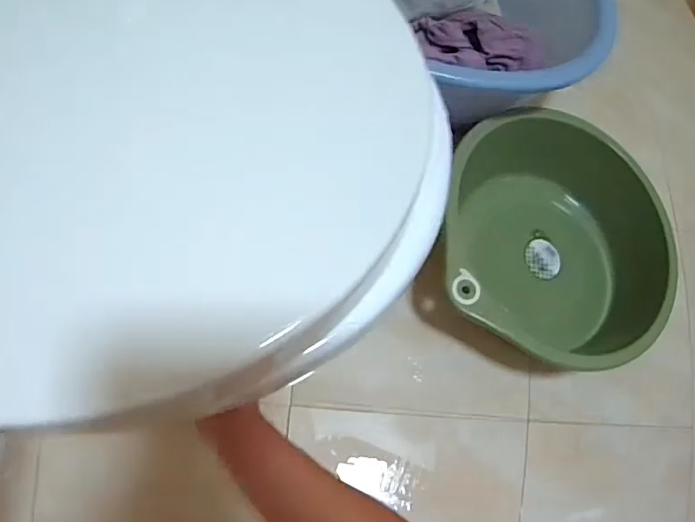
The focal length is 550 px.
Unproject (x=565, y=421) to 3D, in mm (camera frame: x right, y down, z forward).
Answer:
(289, 189, 640)

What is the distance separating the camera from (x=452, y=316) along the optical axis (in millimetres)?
665

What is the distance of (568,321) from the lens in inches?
27.01

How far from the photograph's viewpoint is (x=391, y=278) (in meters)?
0.255

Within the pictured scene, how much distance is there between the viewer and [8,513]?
1.674 ft

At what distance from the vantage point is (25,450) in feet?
1.754

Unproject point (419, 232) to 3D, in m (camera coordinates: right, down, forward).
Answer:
(0.035, -0.014, 0.264)

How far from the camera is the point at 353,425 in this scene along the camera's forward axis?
0.616 metres

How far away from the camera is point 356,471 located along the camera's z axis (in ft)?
1.939

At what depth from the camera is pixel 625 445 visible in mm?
618

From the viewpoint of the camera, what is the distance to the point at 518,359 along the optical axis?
66.0cm
